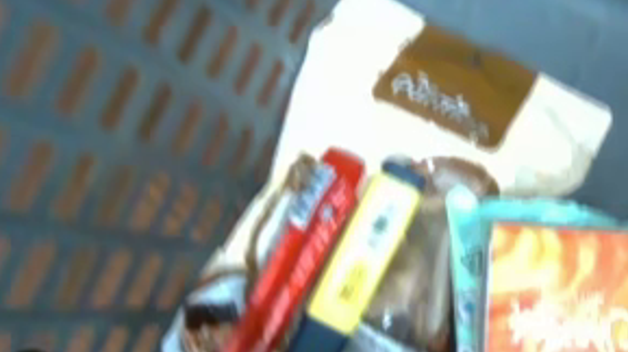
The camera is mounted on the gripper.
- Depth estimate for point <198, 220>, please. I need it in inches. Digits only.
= 13.3
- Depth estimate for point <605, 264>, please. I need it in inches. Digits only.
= 8.8
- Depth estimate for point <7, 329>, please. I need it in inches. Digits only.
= 10.6
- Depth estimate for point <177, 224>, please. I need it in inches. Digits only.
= 12.8
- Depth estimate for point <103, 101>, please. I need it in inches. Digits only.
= 10.5
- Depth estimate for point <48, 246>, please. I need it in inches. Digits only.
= 10.7
